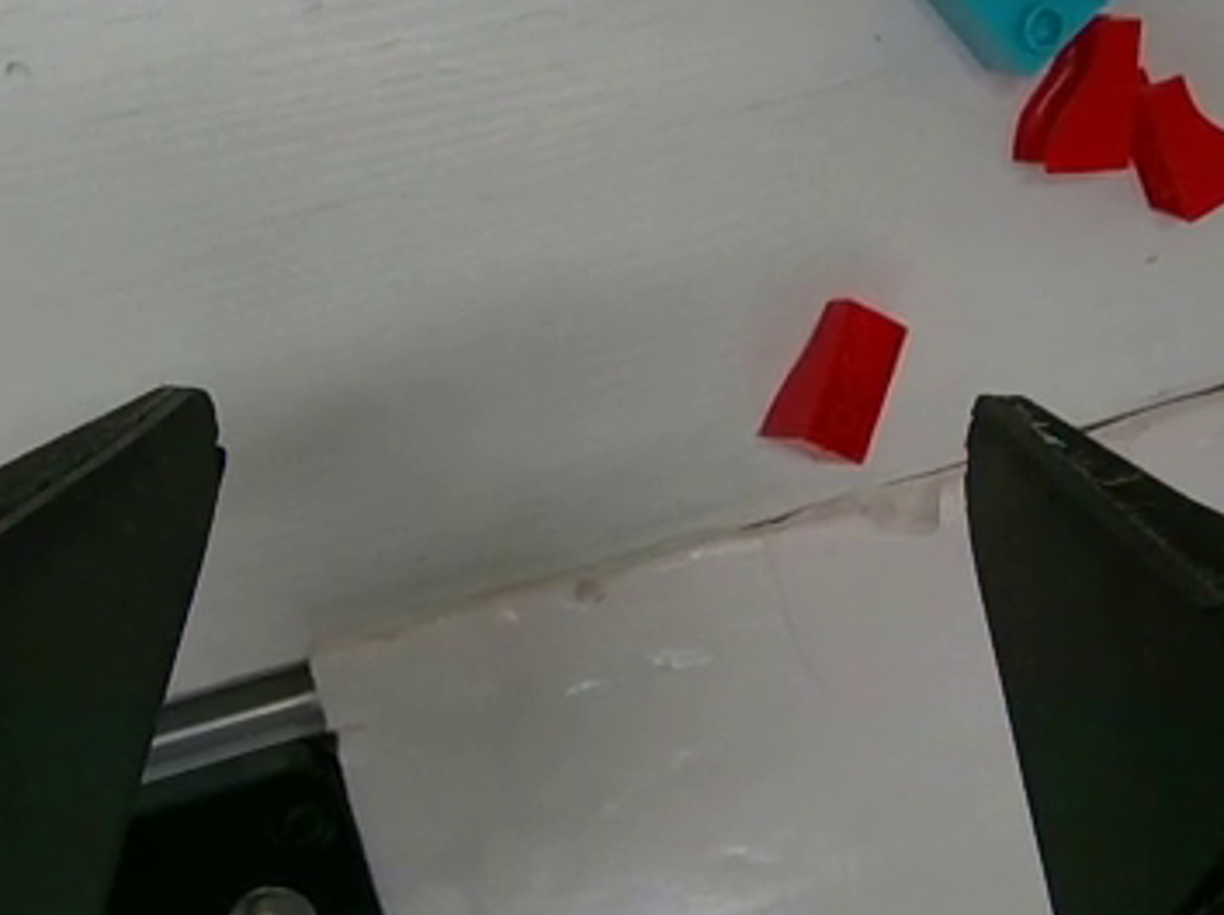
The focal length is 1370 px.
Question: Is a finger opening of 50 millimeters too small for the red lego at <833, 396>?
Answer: no

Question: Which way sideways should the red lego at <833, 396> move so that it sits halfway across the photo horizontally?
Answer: left

